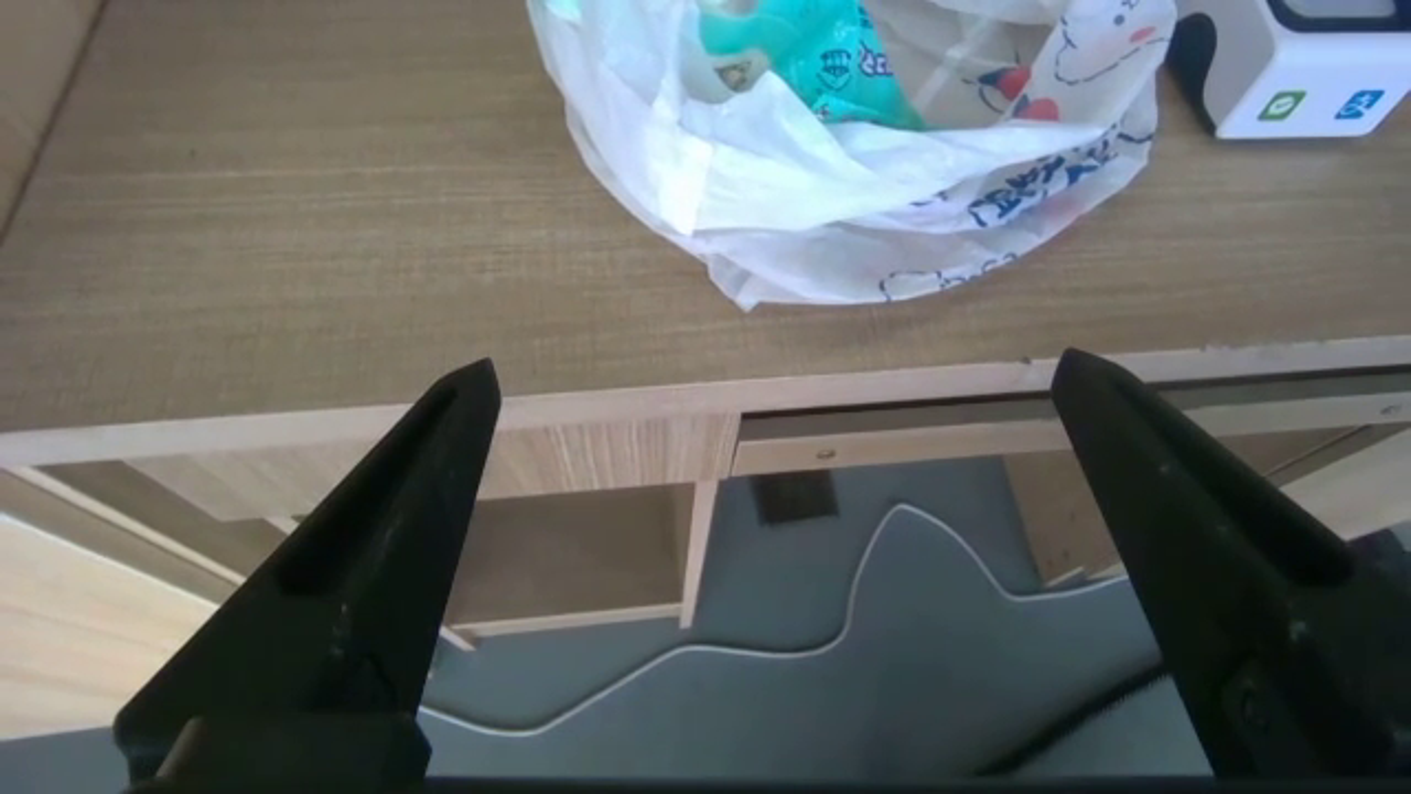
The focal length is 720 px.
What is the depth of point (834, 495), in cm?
102.3
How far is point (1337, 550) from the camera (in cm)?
8.2
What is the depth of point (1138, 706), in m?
0.926
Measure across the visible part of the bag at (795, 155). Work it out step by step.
True span ≈ 27.1 cm
Endpoints: (583, 155), (1147, 155)
Apparent span = 1147 - 583 = 564 px
